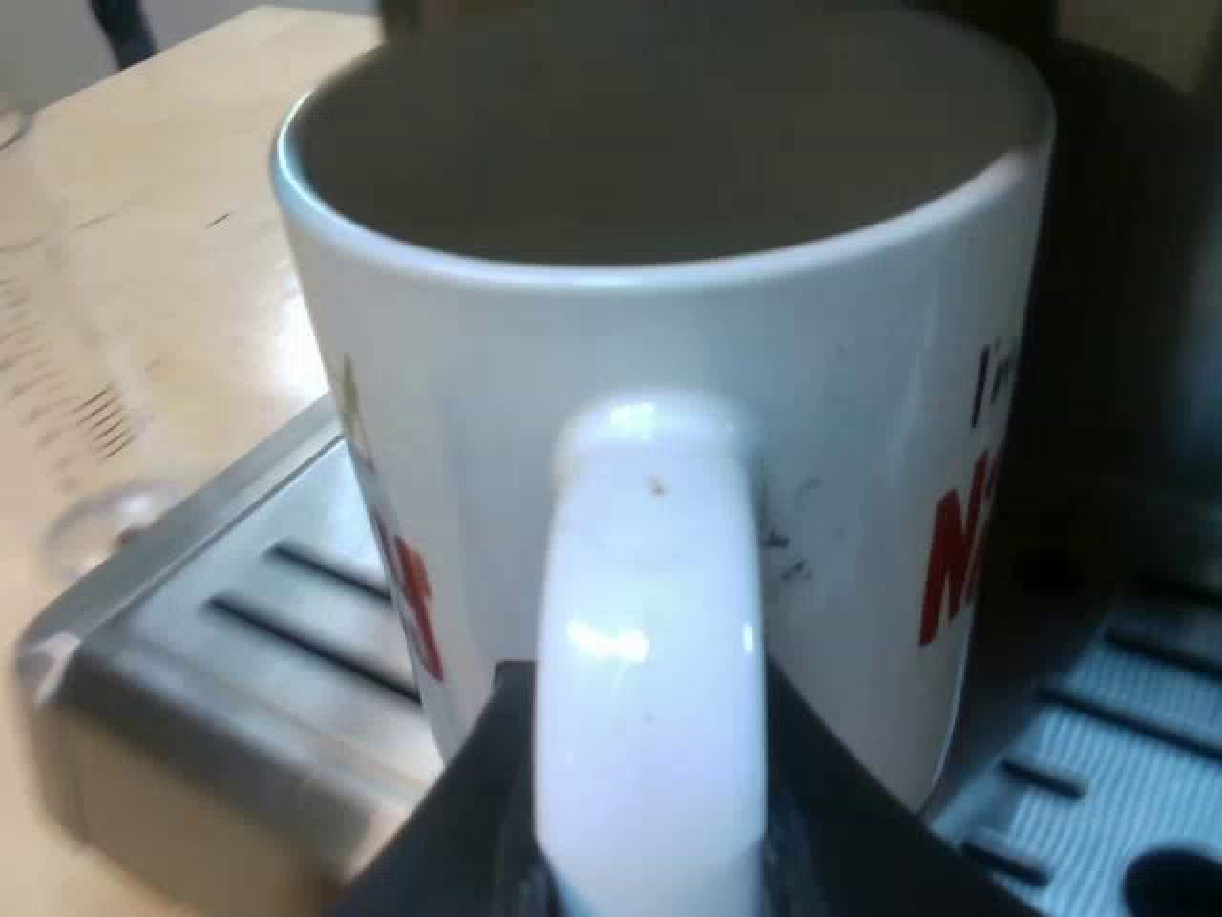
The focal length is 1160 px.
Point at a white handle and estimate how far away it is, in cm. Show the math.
Location: (652, 778)
Edge pixels: (539, 655), (762, 655)
Apparent span = 762 - 539 = 223 px
True span ≈ 1.7 cm
Depth = focal length × true span / apparent span = 1160 × 1.7 / 223 = 8.8 cm
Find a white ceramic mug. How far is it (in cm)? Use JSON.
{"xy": [701, 277], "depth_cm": 10.2}
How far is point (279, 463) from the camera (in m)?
0.244
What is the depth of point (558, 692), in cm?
8.5
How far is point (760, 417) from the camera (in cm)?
11.0
